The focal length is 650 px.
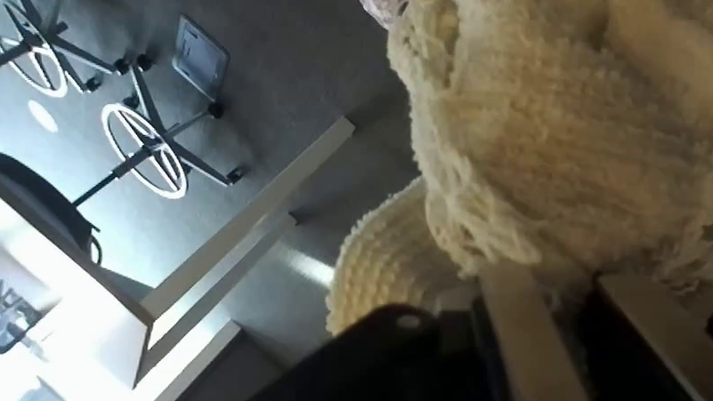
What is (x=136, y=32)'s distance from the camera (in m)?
2.760

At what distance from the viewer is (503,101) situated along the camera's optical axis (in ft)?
0.446

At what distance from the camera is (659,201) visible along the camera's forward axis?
0.129 metres

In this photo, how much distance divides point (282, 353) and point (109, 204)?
1354 millimetres

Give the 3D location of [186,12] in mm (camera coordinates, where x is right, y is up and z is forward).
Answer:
(-625, 701, 2471)

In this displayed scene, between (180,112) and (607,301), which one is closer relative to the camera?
(607,301)

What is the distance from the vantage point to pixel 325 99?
229.1 centimetres

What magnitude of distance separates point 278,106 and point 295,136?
13.3 centimetres

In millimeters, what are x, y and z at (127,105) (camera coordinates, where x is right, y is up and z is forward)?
(-1017, 428, 3017)

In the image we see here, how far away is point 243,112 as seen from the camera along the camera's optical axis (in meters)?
2.651

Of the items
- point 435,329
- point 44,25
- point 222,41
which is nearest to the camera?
point 435,329

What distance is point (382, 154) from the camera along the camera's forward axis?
2281 millimetres

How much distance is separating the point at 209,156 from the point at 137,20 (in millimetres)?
663

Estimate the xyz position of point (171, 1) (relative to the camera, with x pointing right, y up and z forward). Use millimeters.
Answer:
(-686, 745, 2491)

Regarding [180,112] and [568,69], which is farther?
[180,112]

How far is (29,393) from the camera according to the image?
408.1 centimetres

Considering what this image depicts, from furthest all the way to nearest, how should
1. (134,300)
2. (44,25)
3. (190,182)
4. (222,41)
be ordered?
(190,182) > (44,25) > (222,41) > (134,300)

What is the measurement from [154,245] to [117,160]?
0.767 metres

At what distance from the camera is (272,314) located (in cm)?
369.8

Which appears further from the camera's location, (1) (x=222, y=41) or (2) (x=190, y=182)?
(2) (x=190, y=182)

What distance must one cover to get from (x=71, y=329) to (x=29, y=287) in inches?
8.24

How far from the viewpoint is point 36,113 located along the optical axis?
3670mm

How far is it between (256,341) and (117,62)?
75.14 inches
